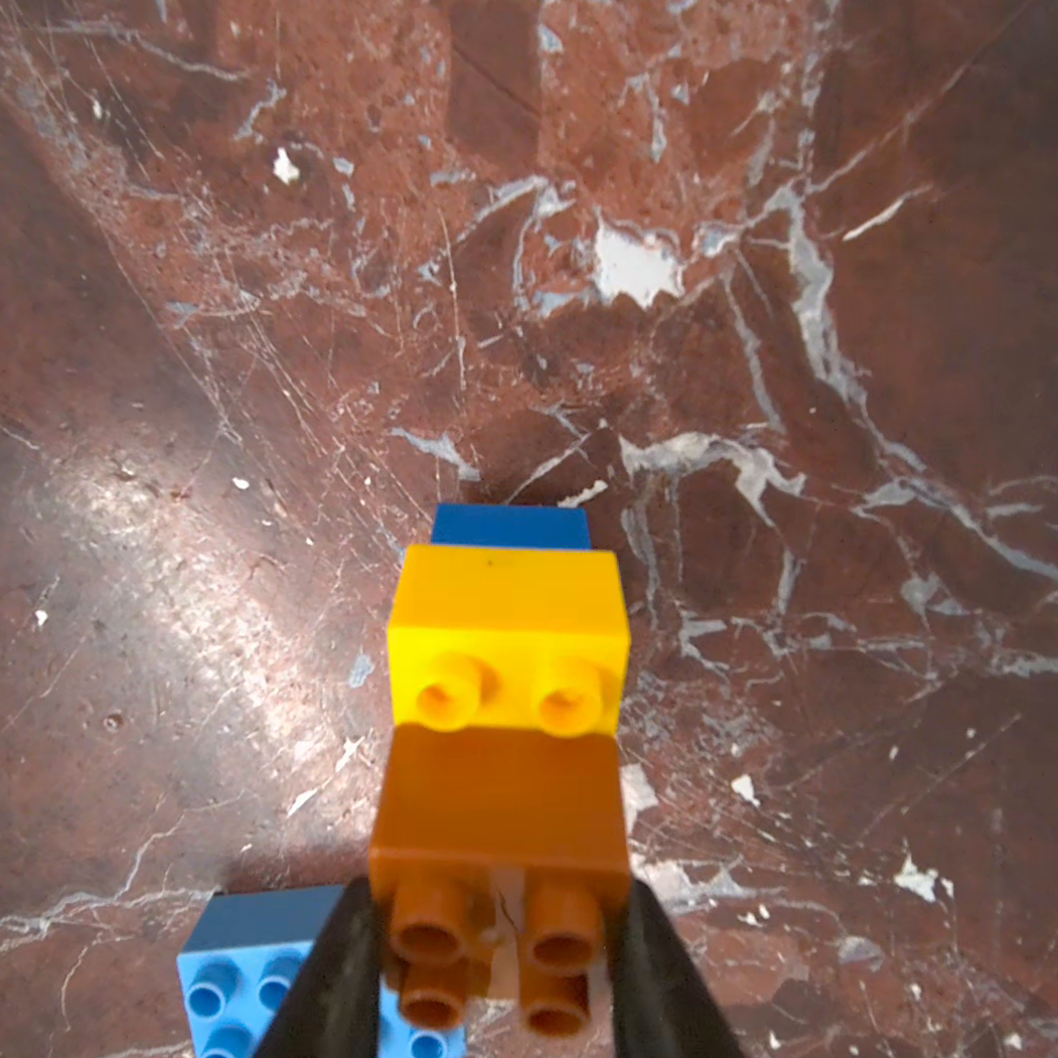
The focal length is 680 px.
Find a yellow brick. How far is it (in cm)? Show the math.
Position in the image: (509, 621)
Opposite edges: (388, 636), (629, 645)
Size in the image = √((629 − 388)² + (645 − 636)²) = 241 px
Actual size ≈ 3.2 cm
Depth = focal length × actual size / size in the image = 680 × 3.2 / 241 = 9.0 cm
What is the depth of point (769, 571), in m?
0.159
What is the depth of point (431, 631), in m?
0.092
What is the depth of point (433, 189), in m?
0.147
